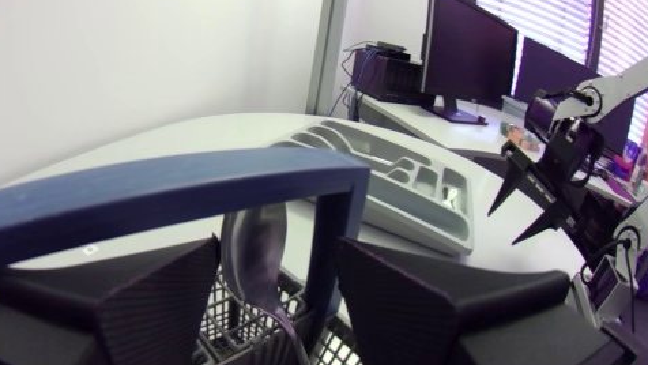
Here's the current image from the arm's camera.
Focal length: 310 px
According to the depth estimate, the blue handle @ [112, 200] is 4 centimeters from the camera.
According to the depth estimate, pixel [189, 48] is 66 centimeters from the camera.
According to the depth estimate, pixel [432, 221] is 48 centimeters from the camera.
